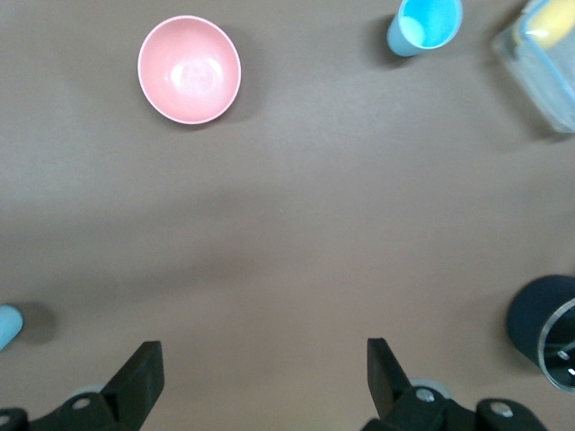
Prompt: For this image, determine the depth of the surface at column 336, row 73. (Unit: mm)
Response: 510 mm

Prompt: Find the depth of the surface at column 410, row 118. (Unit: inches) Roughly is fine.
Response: 21 in

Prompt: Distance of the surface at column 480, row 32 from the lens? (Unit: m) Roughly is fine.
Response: 0.51 m

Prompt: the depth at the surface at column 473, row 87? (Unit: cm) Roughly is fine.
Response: 52 cm

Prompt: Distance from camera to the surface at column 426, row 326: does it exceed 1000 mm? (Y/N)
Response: N

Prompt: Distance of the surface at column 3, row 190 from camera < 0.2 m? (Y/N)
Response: N

